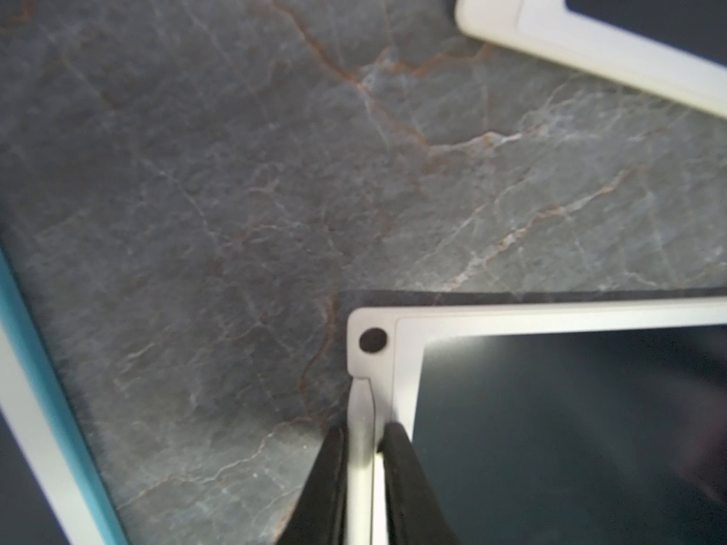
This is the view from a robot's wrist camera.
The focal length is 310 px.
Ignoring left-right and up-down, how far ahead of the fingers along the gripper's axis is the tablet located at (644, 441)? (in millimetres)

8 millimetres

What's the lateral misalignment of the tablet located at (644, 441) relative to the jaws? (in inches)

4.0 inches to the right

